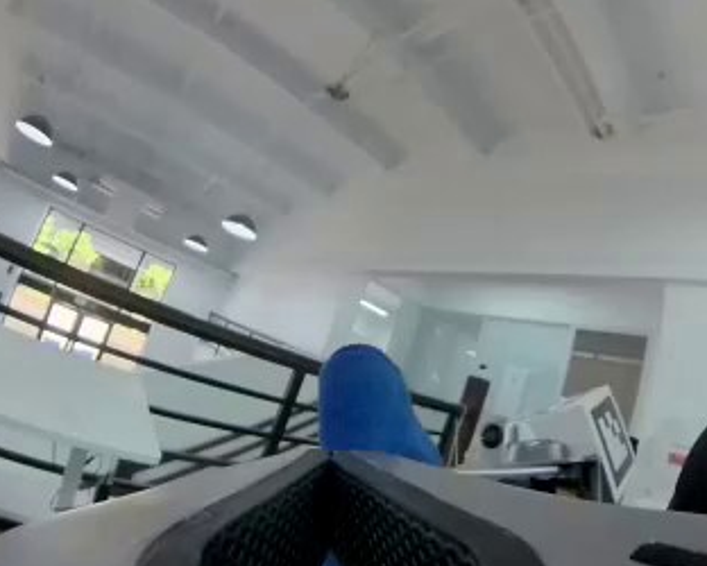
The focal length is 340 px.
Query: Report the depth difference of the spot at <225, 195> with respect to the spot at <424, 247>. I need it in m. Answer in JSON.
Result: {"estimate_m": 2.63}
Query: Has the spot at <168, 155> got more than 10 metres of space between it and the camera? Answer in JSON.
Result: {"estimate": false}
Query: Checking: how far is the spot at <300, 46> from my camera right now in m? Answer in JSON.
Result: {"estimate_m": 3.11}
